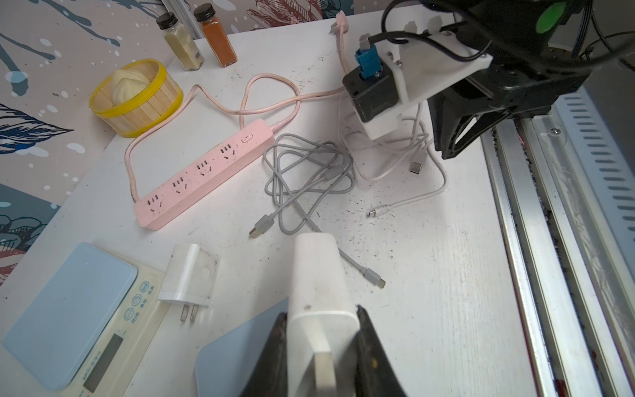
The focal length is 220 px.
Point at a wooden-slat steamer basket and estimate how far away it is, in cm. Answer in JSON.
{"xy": [131, 117], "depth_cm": 44.2}
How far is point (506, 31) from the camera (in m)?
0.143
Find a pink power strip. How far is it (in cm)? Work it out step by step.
Position in the image: (173, 197)
Edges: (138, 222), (270, 129)
Apparent size = √((270 − 138)² + (222 − 129)²) = 161 px
Real size ≈ 23.1 cm
Depth = focal length × real size ÷ apparent size = 220 × 23.1 ÷ 161 = 31.6 cm
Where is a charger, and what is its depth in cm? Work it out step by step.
Position in the image: (192, 266)
Edges: (165, 274), (212, 290)
Apparent size = √((212 − 165)² + (290 − 274)²) = 50 px
Real size ≈ 5.3 cm
Depth = focal length × real size ÷ apparent size = 220 × 5.3 ÷ 50 = 23.3 cm
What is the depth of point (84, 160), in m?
0.488
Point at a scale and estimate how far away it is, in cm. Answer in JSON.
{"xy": [82, 334], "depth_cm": 25.2}
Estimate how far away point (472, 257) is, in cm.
23.5
